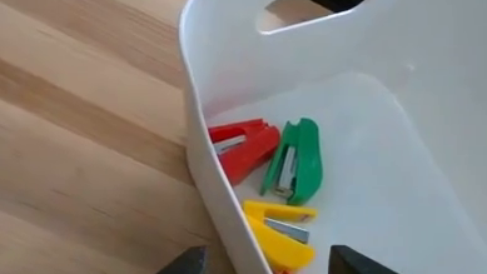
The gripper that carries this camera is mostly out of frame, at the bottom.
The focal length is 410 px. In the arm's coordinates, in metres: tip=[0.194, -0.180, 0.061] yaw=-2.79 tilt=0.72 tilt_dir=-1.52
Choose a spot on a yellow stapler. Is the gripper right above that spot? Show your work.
Yellow stapler: at (282, 239)
Spot straight below the gripper: (256, 268)
Error right in the image ≈ 0.023 m
Error up in the image ≈ 0.017 m
Image right, in the arm's axes = (cos(yaw), sin(yaw)) = (cos(-2.79), sin(-2.79)) = (-0.939, -0.344)
Image up, in the arm's axes = (-sin(yaw), cos(yaw)) = (0.344, -0.939)
Move = error right · image right + error up · image up = 0.023 · (-0.939, -0.344) + 0.017 · (0.344, -0.939) = (-0.016, -0.024) m
Goal = tip + move = (0.194, -0.180) + (-0.016, -0.024) = (0.178, -0.204) m
Length of the move = √((-0.016)² + (-0.024)²) = 0.029 m
Lined up (within 0.02 m)? 0.029 ≥ 0.02, so no
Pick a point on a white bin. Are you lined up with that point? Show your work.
White bin: at (473, 192)
Spot straight below the gripper: (256, 268)
Error right in the image ≈ 0.129 m
Error up in the image ≈ 0.047 m
Image right, in the arm's axes = (cos(yaw), sin(yaw)) = (cos(-2.79), sin(-2.79)) = (-0.939, -0.344)
Image up, in the arm's axes = (-sin(yaw), cos(yaw)) = (0.344, -0.939)
Move = error right · image right + error up · image up = 0.129 · (-0.939, -0.344) + 0.047 · (0.344, -0.939) = (-0.105, -0.089) m
Goal = tip + move = (0.194, -0.180) + (-0.105, -0.089) = (0.089, -0.269) m
Length of the move = √((-0.105)² + (-0.089)²) = 0.138 m
Lined up (within 0.02 m)? 0.138 ≥ 0.02, so no
